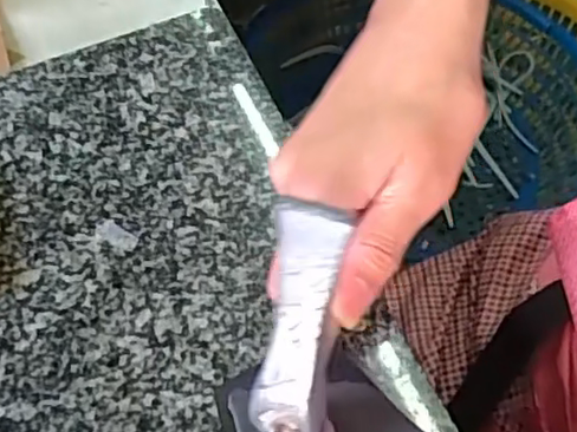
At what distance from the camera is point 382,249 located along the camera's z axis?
10.50 inches

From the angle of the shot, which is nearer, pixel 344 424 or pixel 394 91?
pixel 394 91

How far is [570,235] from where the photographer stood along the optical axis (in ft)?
1.121

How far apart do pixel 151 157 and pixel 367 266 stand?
0.524ft

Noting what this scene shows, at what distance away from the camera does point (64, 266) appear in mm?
351

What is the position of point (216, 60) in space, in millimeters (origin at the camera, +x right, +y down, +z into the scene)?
(-41, -89, 410)

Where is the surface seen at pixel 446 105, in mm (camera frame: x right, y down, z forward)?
(60, -42, 274)

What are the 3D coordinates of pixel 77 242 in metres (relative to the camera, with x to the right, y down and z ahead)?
(-0.103, 0.013, 0.357)

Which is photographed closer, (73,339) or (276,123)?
(73,339)

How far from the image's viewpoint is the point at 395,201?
26.8 centimetres

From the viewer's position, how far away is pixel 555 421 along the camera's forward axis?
420mm

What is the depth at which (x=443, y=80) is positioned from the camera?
0.275m

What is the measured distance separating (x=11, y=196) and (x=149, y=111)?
8.4cm

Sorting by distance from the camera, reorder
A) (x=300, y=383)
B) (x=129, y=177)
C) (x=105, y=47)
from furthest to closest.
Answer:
(x=105, y=47) > (x=129, y=177) > (x=300, y=383)

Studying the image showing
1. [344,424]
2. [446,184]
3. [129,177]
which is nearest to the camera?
[446,184]

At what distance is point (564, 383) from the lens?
0.418 meters

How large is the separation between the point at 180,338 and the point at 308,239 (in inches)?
5.69

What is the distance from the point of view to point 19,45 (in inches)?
17.28

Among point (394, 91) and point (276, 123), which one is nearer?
point (394, 91)

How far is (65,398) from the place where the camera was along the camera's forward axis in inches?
12.74

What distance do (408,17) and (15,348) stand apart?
0.739 ft

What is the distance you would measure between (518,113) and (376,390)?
91.1 cm

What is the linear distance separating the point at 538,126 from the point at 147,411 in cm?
94.7
